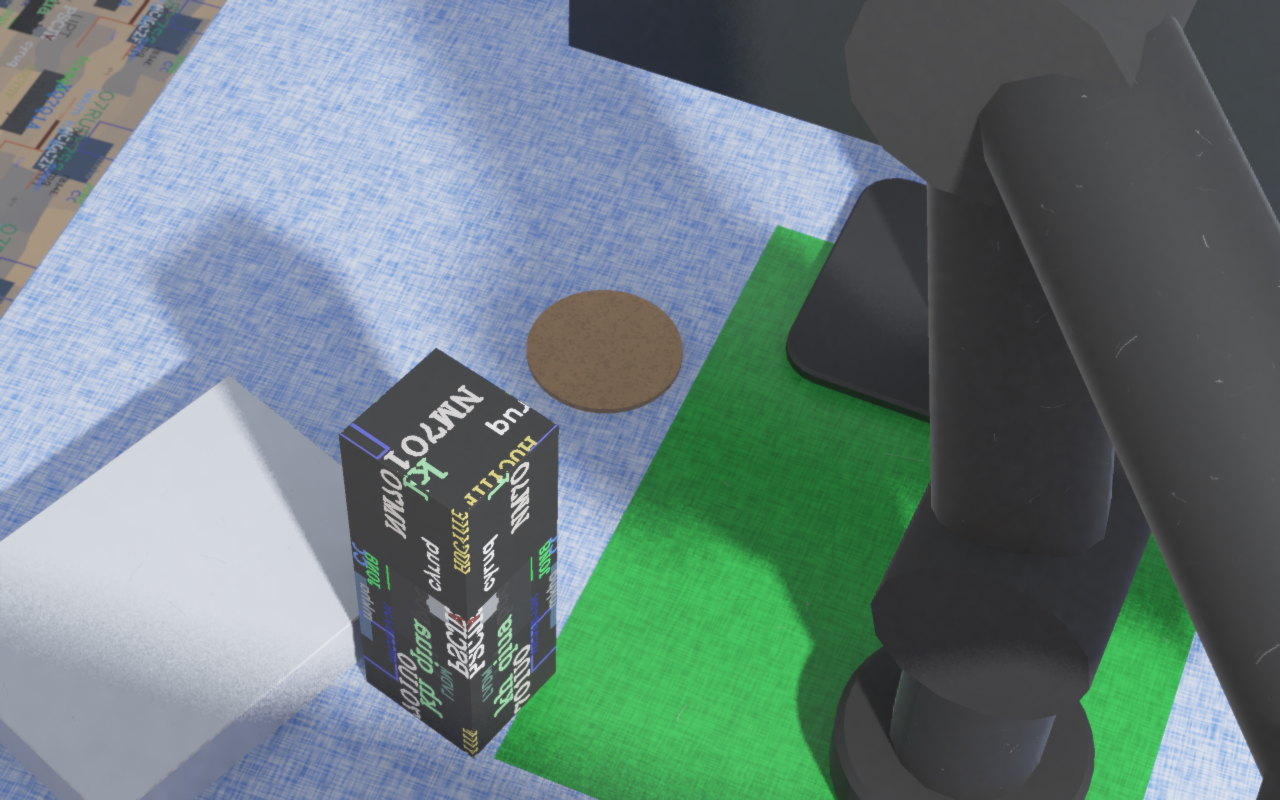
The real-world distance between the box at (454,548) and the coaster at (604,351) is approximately 31.6 cm.
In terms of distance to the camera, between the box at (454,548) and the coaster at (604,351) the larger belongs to the coaster.
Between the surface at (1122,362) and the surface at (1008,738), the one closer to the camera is the surface at (1122,362).
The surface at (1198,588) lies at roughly 64.1 cm from the camera.
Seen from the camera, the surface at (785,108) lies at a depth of 120.6 cm.
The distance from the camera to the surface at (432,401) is 96.1 cm.
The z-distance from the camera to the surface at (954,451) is 86.2 cm.
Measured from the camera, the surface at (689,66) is 121.2 cm away.
